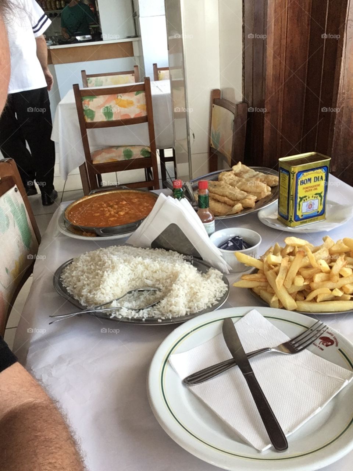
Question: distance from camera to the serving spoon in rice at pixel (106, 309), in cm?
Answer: The serving spoon in rice at pixel (106, 309) sits 92.7 centimetres from the camera.

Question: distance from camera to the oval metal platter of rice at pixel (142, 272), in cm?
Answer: The oval metal platter of rice at pixel (142, 272) sits 99.1 centimetres from the camera.

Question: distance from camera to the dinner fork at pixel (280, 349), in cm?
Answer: The dinner fork at pixel (280, 349) sits 85.7 centimetres from the camera.

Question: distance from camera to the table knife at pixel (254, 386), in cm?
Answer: The table knife at pixel (254, 386) sits 79.8 centimetres from the camera.

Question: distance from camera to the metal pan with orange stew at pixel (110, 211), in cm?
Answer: The metal pan with orange stew at pixel (110, 211) sits 134.7 centimetres from the camera.

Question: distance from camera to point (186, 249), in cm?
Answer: Point (186, 249) sits 108.8 centimetres from the camera.

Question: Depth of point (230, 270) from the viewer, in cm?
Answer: Seen from the camera, point (230, 270) lies at a depth of 108.4 centimetres.

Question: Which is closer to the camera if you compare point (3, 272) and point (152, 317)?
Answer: Comparing how far point (3, 272) and point (152, 317) are from the camera, the nearer is point (152, 317).

